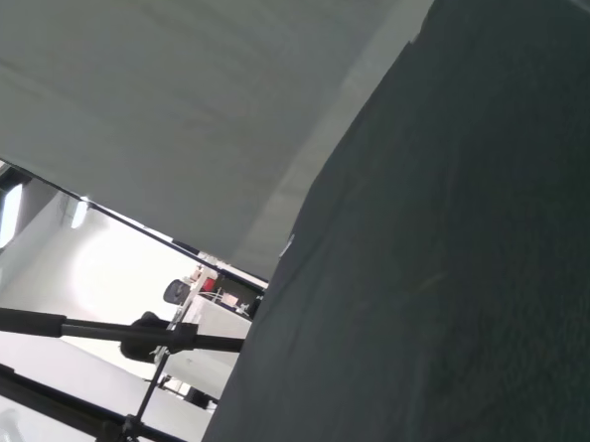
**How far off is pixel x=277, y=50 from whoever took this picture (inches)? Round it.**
The depth is 74 in.

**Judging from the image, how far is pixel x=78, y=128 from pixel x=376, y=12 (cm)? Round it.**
It's about 116 cm.

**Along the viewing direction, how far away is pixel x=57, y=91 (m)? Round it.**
Roughly 2.14 m from the viewpoint.

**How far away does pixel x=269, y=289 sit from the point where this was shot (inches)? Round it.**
About 33 in.

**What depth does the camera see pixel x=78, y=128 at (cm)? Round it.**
The camera is 224 cm from pixel x=78, y=128.

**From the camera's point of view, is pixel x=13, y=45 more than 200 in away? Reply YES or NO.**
NO

